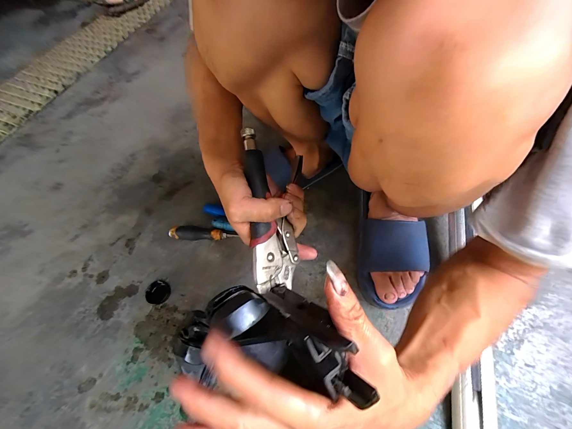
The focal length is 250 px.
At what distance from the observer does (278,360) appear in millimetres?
196

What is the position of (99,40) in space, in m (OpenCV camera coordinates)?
(-0.766, -0.715, 1.030)

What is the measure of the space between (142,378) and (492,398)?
55.1cm

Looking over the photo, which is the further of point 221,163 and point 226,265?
point 226,265

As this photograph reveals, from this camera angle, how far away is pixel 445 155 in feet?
0.430

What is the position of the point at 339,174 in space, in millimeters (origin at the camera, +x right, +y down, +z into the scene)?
(124, -91, 578)

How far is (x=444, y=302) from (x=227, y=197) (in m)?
0.260

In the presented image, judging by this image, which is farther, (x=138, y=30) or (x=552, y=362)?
(x=138, y=30)

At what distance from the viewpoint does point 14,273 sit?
21.16 inches

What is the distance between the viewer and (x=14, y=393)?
1.417 ft

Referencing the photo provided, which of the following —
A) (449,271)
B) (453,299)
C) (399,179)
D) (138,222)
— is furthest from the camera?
(138,222)

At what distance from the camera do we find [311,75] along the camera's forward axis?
242 mm

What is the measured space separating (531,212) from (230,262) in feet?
1.519

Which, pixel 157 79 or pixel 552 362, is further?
pixel 157 79

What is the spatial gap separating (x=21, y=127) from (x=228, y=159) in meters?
0.944

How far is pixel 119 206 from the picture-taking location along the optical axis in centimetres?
61.8

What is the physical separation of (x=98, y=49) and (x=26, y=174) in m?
0.634

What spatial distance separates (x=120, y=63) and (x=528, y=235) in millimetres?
1233

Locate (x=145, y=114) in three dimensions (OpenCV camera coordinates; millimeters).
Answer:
(-445, -318, 794)

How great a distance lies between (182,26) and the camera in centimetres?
103.4

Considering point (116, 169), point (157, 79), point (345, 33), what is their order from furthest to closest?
point (157, 79) > point (116, 169) > point (345, 33)

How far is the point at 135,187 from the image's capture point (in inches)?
25.39

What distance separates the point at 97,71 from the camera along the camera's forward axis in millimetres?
920
